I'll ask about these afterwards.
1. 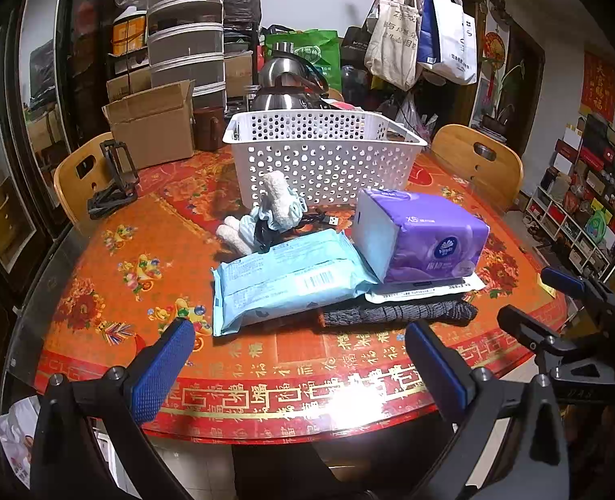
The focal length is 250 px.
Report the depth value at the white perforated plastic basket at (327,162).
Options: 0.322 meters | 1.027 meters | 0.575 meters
0.322 meters
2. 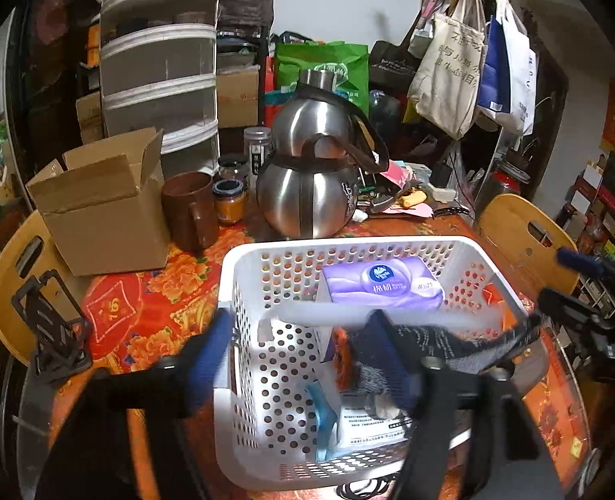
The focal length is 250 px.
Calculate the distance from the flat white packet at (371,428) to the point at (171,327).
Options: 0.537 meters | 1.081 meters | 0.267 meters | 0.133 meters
0.267 meters
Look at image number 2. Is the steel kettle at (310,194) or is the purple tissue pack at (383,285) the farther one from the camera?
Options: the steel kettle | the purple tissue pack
the steel kettle
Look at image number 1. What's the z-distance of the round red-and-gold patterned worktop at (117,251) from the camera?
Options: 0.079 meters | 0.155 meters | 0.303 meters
0.303 meters
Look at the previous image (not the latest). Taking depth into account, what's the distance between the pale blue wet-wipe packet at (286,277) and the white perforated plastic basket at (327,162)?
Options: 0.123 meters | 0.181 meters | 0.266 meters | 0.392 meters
0.181 meters
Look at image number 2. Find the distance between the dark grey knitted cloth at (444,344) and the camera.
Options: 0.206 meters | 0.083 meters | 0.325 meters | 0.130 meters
0.130 meters
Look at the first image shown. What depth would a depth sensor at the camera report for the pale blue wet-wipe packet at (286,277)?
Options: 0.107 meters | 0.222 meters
0.222 meters
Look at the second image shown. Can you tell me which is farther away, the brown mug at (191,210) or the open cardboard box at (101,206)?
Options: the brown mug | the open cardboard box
the brown mug
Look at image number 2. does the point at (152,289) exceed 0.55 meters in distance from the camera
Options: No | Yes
No
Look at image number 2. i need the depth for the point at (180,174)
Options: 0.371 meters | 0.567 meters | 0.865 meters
0.371 meters
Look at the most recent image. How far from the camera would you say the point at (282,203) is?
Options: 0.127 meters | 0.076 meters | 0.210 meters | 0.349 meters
0.349 meters
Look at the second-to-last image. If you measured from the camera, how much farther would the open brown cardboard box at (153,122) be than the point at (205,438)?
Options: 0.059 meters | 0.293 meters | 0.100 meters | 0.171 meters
0.293 meters
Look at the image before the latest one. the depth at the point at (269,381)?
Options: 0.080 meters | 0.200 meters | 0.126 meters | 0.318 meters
0.200 meters
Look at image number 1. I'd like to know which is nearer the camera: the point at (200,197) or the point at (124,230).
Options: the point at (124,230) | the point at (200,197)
the point at (124,230)
